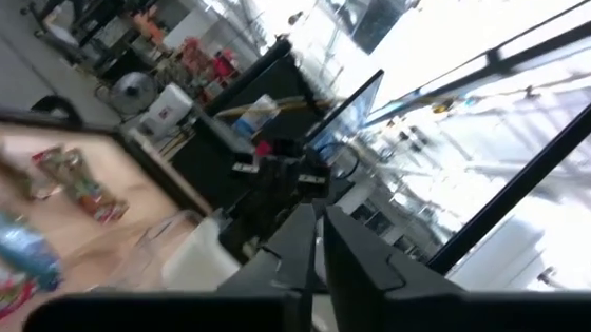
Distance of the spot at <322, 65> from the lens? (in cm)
roughly 335.8 centimeters

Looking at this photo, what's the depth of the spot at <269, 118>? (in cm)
roughly 151.7 centimeters

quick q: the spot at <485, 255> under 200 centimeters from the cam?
no

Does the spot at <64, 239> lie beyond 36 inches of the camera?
no

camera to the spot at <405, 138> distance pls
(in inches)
roughly 126.9 inches

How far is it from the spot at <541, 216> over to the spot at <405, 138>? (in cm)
roughly 121.5 centimeters

